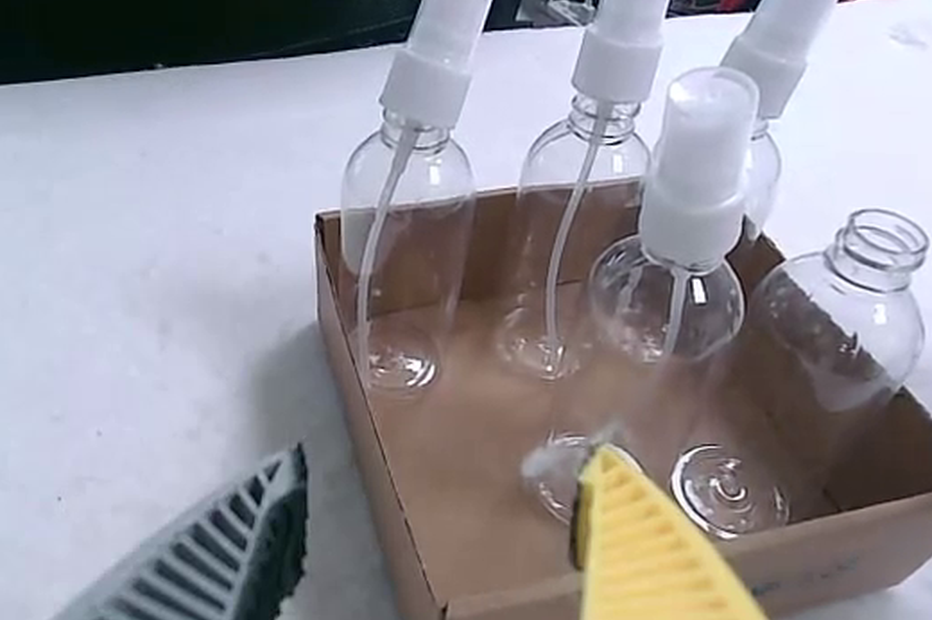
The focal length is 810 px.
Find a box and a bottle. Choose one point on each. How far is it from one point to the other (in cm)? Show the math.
Box: at (438, 432), depth: about 29.9 cm
Bottle: at (407, 185), depth: about 24.9 cm
Offset across the image: about 8.6 cm
Depth offset = 29.9 - 24.9 = 5.0 cm
Straight-line distance = sqrt(offset across the image^2 + depth offset^2) = sqrt(8.6^2 + 5.0^2) = 9.9 cm
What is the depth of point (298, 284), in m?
0.36
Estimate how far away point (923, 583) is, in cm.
26.1
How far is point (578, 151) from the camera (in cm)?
25.9
